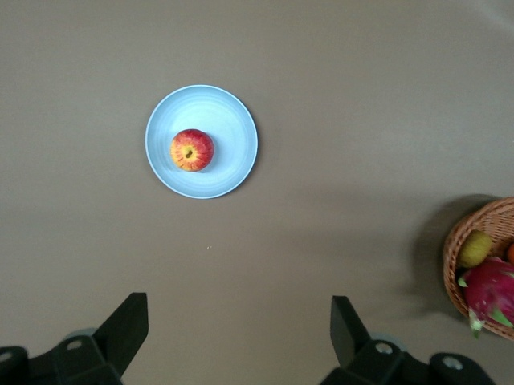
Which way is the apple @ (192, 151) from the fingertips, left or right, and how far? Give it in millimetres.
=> 99 millimetres to the left
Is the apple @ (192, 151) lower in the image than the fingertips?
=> no
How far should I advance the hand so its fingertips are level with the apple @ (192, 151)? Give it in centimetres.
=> 35.0 centimetres
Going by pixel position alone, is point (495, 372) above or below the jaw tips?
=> below
